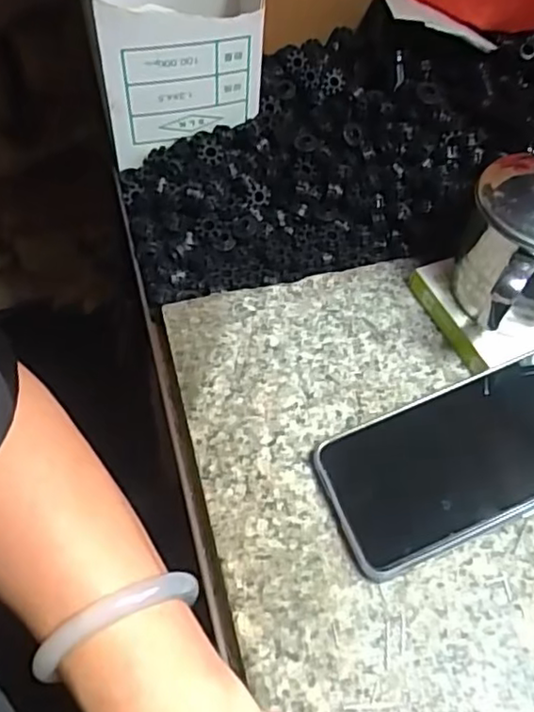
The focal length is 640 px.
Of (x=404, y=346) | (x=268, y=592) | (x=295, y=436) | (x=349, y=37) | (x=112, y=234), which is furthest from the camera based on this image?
(x=112, y=234)

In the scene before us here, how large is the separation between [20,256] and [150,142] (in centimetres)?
84.9

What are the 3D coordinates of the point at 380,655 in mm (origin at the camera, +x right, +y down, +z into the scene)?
(51, 133, 303)

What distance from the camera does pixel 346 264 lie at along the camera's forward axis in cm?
44.3

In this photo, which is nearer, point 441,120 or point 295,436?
point 295,436

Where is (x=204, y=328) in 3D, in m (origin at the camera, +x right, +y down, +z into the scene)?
(-0.039, -0.019, 0.404)

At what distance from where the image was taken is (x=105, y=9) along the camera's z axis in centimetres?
38.1

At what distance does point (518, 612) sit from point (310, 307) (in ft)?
0.672

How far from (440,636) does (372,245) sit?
0.255 metres

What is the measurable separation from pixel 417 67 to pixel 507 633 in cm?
40.0

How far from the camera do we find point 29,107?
3.072 feet

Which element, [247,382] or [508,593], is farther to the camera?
[247,382]

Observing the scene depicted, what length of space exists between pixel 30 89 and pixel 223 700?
899mm

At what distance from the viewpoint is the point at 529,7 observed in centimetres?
44.3

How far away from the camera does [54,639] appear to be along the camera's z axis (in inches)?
10.53

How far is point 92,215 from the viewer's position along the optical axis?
44.35 inches

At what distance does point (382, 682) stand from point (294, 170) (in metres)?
0.338

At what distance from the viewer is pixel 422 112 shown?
17.81 inches

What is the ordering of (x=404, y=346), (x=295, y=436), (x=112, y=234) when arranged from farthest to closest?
1. (x=112, y=234)
2. (x=404, y=346)
3. (x=295, y=436)

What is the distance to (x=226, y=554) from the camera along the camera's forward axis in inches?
12.84

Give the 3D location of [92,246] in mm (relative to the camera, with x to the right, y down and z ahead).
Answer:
(-333, -213, 1223)

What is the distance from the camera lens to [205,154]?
1.538ft

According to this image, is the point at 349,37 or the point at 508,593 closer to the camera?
the point at 508,593
